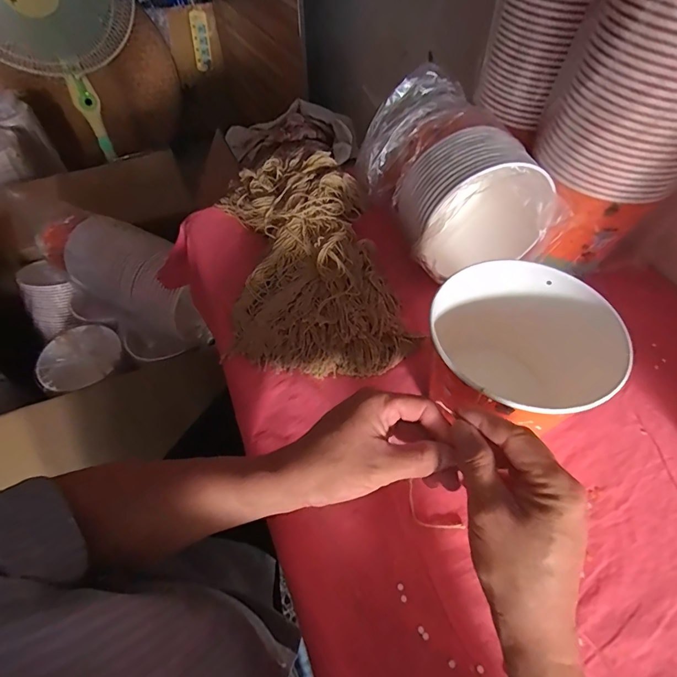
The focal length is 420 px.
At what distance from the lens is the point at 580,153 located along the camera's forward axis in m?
0.457

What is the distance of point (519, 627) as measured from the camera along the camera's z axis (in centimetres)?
24.2

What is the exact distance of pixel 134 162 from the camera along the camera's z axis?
118.9 cm

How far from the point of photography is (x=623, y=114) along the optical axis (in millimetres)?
409

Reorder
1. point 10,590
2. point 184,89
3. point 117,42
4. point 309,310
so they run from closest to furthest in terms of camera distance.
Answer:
point 10,590 → point 309,310 → point 117,42 → point 184,89

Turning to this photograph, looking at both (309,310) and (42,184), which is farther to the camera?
(42,184)

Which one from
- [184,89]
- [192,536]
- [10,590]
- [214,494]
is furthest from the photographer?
[184,89]

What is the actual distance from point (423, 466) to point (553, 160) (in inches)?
16.03

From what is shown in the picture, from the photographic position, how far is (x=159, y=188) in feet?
4.166

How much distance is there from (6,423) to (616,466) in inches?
38.51

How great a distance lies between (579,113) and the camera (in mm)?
441

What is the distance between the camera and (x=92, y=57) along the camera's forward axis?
1.087 metres

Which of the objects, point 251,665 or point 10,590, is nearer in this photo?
point 10,590

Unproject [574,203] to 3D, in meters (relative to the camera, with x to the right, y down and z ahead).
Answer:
(0.278, -0.159, 0.490)

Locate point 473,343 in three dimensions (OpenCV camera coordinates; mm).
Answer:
(153, 6, 472)

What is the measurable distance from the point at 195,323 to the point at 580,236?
0.663 m

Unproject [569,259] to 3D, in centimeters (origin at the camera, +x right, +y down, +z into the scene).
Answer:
(30.9, -10.6, 55.7)

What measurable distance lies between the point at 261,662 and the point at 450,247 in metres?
0.460

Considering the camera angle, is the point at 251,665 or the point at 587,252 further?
the point at 587,252

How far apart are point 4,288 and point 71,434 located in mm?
493

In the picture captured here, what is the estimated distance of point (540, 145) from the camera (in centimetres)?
51.5

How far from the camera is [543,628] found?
0.783ft

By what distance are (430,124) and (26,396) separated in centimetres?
86.4
